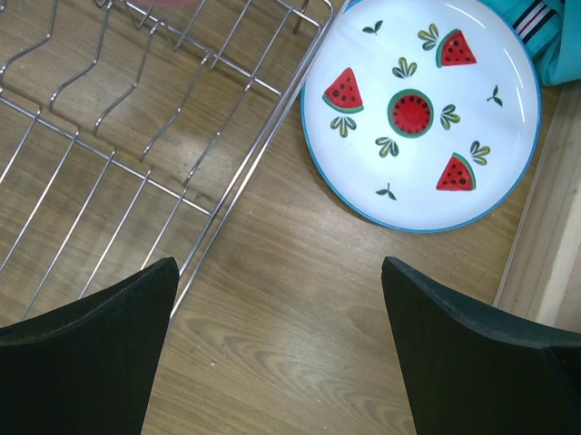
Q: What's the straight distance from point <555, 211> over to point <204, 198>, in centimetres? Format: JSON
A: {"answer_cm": 29}
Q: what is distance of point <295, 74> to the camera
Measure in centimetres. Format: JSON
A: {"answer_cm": 29}
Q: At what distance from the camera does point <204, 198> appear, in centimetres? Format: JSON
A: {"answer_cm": 30}
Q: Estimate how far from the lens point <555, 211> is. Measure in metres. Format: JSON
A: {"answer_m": 0.29}
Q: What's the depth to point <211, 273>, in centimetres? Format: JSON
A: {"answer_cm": 30}
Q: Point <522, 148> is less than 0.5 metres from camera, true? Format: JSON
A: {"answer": true}
